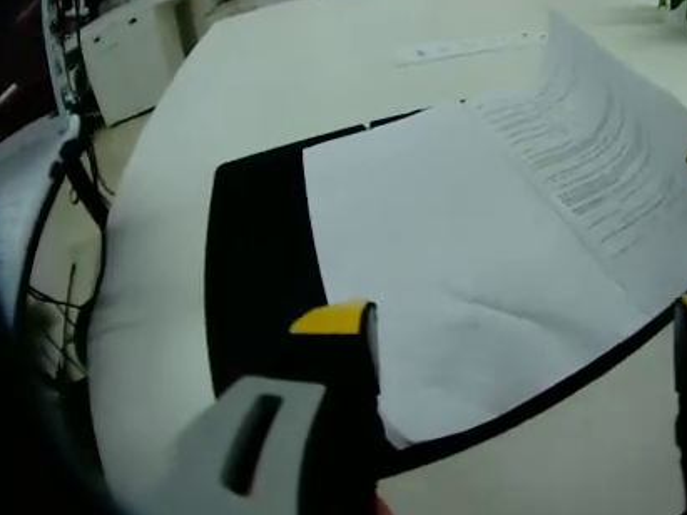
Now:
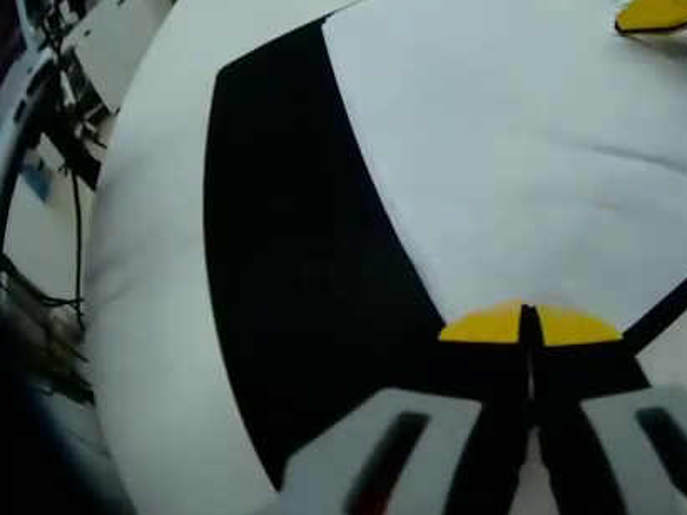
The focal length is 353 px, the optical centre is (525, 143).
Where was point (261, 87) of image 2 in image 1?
[253, 198]
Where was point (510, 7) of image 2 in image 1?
[450, 162]
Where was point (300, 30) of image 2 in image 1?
[286, 150]
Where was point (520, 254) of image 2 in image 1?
[415, 366]
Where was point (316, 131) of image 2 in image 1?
[292, 250]
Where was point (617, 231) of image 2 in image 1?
[483, 361]
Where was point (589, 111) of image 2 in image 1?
[485, 268]
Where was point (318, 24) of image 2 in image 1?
[301, 149]
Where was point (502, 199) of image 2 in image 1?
[410, 327]
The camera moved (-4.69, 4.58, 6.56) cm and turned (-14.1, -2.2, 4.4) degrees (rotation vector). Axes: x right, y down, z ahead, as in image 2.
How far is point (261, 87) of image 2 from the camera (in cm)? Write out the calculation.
Same point in image 1: (253, 198)
Lens distortion: too large to triangulate
Depth ≈ 20.0 cm
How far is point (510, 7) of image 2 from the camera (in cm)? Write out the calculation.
Same point in image 1: (450, 162)
Lens distortion: too large to triangulate
Depth ≈ 24.9 cm
